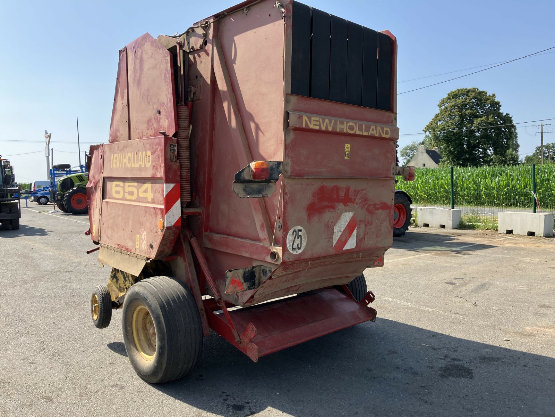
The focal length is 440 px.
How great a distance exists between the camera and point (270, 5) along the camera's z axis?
135 inches

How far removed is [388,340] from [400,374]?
0.85 metres

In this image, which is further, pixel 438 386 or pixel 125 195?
pixel 125 195

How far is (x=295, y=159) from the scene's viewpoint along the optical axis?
3.43 meters

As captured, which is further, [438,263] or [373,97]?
[438,263]

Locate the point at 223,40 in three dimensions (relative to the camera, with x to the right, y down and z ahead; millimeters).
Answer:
(-470, -1469, 3863)

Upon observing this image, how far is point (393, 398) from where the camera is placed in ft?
11.6

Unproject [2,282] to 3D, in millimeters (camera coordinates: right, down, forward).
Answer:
(-4833, 1300, 7730)

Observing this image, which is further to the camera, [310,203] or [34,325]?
[34,325]

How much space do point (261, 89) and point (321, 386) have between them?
2.54 m

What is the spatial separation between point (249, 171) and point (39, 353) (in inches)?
125

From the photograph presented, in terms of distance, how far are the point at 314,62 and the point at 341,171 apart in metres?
0.93

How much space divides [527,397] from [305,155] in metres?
2.64

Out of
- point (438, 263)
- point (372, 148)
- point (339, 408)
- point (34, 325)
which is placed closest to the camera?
point (339, 408)

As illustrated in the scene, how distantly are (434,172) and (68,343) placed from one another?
26.2 m

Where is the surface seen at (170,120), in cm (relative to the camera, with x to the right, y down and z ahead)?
(-97, -79, 398)

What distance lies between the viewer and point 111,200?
4816 millimetres

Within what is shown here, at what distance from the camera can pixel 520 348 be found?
15.0 ft

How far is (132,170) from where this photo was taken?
438cm

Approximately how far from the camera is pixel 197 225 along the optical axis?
165 inches

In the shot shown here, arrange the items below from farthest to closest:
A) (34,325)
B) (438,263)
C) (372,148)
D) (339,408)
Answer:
(438,263)
(34,325)
(372,148)
(339,408)

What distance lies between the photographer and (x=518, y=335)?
4.98m

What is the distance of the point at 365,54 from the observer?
4020 millimetres
